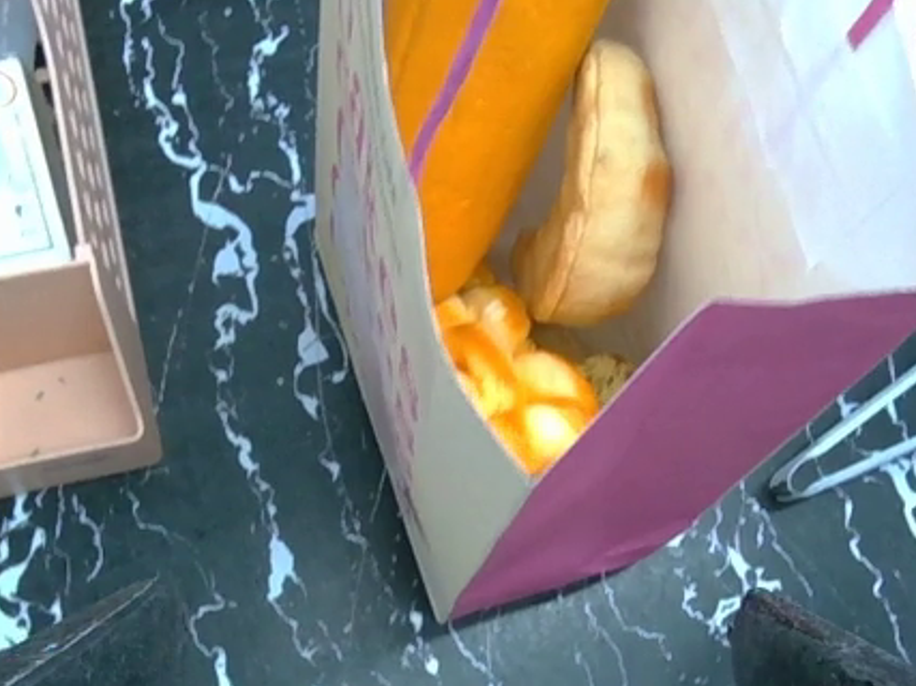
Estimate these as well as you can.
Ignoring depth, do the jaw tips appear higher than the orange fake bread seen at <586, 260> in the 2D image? no
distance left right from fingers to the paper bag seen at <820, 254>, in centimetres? 9.7 cm to the right
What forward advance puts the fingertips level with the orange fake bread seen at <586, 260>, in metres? roughly 0.192 m
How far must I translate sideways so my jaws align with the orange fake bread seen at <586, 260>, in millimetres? 44 mm to the right
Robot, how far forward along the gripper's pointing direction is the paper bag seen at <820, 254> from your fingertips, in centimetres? roughly 12.6 cm
